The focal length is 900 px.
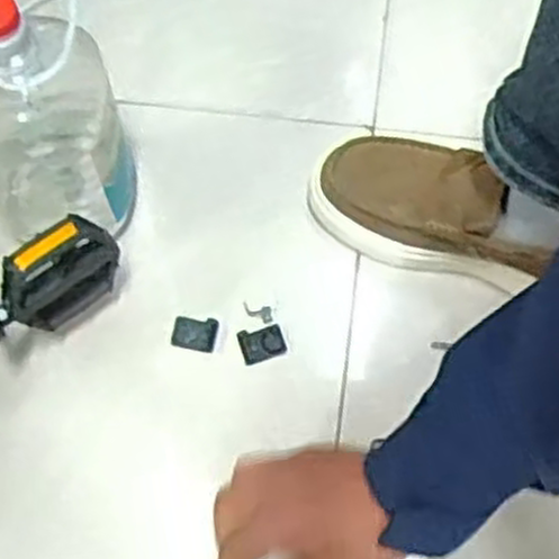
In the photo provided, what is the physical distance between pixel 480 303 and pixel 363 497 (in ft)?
0.878

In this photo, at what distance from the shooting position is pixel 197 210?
780 millimetres

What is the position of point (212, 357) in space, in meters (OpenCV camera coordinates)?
(-0.054, 0.062, 0.722)

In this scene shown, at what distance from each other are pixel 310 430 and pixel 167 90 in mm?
337

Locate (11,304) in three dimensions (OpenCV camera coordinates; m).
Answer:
(-0.192, 0.018, 0.642)

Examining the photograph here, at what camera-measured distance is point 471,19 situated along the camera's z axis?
863mm

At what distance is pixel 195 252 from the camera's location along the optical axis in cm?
75.8

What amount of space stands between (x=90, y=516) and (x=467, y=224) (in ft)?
1.177

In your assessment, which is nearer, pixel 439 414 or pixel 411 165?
pixel 439 414

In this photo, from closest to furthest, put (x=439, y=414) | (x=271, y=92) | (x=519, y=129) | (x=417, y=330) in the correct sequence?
(x=439, y=414), (x=519, y=129), (x=417, y=330), (x=271, y=92)

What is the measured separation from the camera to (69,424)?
700 mm

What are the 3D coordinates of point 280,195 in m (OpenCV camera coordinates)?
(0.001, -0.074, 0.788)

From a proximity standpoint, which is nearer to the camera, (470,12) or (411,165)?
(411,165)

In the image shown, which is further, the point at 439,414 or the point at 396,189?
the point at 396,189

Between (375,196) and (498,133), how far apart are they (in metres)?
0.131

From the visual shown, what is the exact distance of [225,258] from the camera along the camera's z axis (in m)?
0.757

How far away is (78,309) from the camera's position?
2.314 feet

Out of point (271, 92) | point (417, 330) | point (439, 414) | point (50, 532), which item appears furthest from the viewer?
point (271, 92)

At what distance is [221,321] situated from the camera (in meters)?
0.728

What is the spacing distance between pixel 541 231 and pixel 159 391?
0.317 metres

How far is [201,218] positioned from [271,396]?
16.8 cm

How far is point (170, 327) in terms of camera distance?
2.381 feet

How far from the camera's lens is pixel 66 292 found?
681 mm
